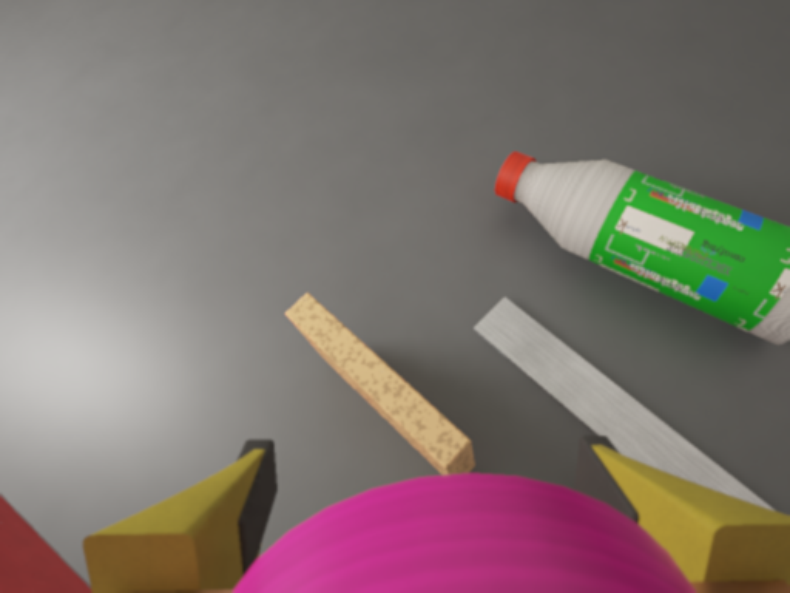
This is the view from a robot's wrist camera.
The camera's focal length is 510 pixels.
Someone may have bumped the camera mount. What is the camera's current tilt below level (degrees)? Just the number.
62
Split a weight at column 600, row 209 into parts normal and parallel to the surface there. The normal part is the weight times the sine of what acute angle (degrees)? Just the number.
57
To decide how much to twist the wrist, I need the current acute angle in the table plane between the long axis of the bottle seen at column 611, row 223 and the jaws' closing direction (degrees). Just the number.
36
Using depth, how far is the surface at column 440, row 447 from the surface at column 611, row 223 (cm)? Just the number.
15.6
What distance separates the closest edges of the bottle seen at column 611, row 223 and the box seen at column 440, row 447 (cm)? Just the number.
13.0
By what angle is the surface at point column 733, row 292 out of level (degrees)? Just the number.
61
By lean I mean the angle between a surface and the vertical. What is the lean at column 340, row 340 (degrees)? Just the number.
90
